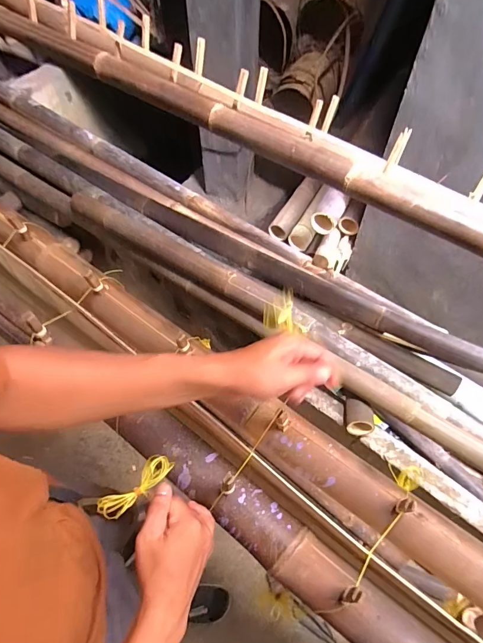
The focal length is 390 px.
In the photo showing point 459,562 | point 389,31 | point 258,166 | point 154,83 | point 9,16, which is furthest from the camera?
point 258,166

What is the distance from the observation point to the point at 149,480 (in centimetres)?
46.9

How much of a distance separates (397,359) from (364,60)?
1311 millimetres

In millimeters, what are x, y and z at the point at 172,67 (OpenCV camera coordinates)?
(-160, -591, 1016)

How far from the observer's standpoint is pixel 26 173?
1652 mm

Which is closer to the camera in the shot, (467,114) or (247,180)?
(467,114)

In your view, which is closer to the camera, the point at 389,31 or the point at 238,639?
the point at 238,639

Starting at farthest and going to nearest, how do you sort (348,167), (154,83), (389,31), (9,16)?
(389,31), (9,16), (154,83), (348,167)

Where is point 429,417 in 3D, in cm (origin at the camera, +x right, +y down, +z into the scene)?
(51.1, 26.4, 100.5)

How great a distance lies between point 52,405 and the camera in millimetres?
386

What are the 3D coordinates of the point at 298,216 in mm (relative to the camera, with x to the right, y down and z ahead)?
(220, -383, 1508)

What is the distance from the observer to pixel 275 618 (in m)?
1.18

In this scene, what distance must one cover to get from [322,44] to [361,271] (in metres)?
1.05

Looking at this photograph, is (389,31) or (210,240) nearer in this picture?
(210,240)

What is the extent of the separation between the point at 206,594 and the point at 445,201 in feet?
4.13

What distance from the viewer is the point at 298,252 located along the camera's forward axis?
145.2cm

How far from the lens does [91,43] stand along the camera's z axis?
44.56 inches

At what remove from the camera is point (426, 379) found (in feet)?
3.67

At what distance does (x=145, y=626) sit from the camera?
14.01 inches

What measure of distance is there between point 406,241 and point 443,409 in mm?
552

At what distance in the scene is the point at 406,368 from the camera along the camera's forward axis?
1.15m

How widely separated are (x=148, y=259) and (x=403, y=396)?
0.92 m

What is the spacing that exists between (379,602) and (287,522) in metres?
0.14
